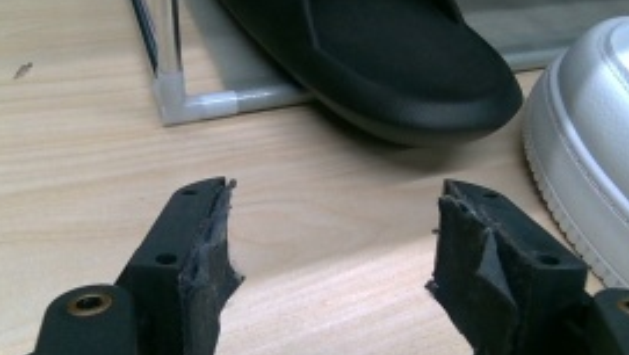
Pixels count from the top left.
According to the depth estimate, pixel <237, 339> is 0.158 m from the camera.
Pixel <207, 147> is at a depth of 0.226 m.
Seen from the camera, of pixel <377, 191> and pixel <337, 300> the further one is pixel <377, 191>.
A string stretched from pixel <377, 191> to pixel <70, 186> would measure 0.126 m.
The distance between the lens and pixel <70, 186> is 0.198 m.
